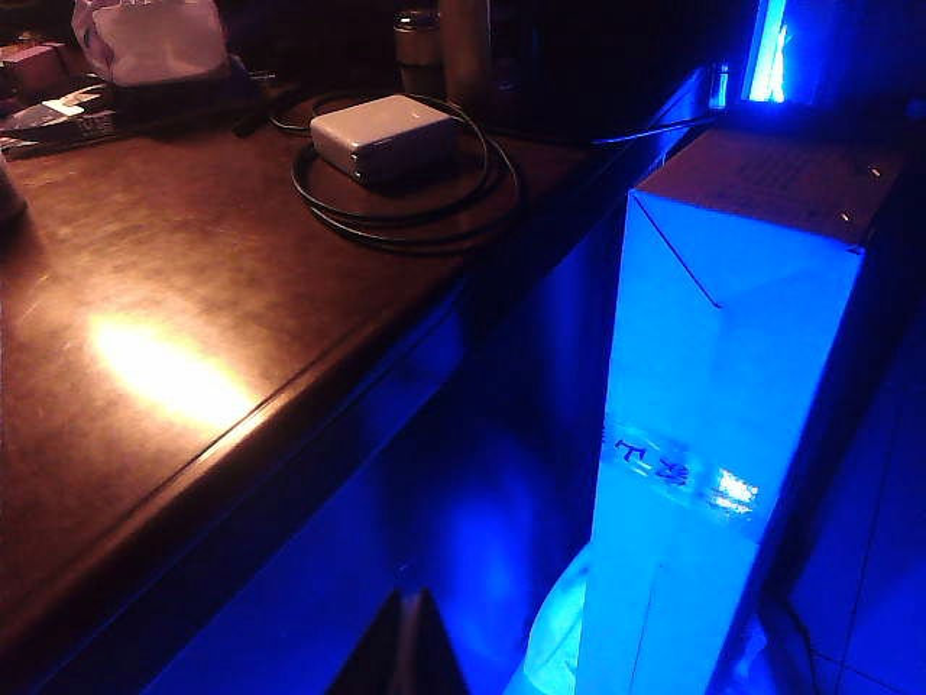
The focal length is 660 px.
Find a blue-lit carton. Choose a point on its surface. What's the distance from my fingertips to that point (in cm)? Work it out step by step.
Where the fingertips would meet: at (409, 601), depth ≈ 9.6 cm
Blue-lit carton: at (747, 232), depth ≈ 32.4 cm
Ahead = object depth − fingertip depth = 32.4 − 9.6 = 22.8 cm
Right of the fingertips ≈ 14.4 cm
Down from the fingertips ≈ -9.3 cm
Total distance = √(ahead² + right² + down²) = √(22.8² + 14.4² + (-9.3)²) = 28.5 cm
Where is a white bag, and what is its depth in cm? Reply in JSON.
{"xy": [136, 42], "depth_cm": 55.1}
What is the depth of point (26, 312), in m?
0.348
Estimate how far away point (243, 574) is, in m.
0.269
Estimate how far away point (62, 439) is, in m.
0.268
